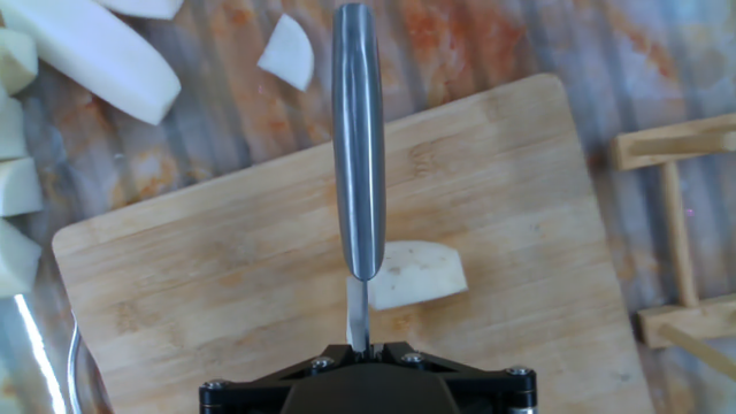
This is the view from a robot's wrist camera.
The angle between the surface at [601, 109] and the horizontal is 0 deg.
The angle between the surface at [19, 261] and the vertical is 5 deg.
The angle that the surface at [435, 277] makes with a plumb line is 56 deg.
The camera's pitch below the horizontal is 85 deg.
